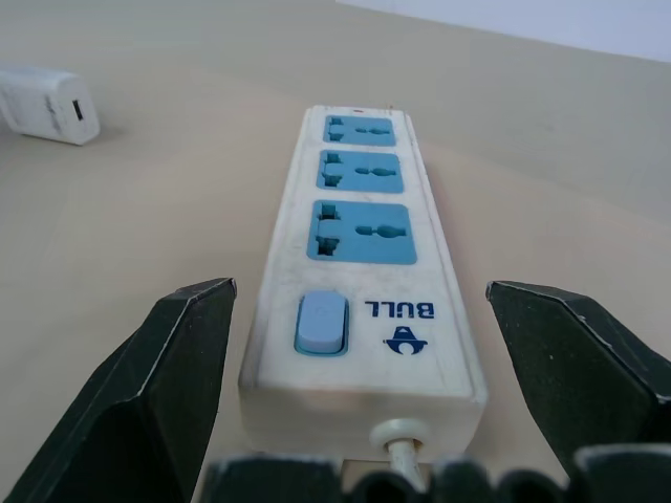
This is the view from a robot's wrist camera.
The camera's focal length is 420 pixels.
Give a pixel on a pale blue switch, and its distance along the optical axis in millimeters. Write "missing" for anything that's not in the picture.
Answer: [320, 323], 101mm
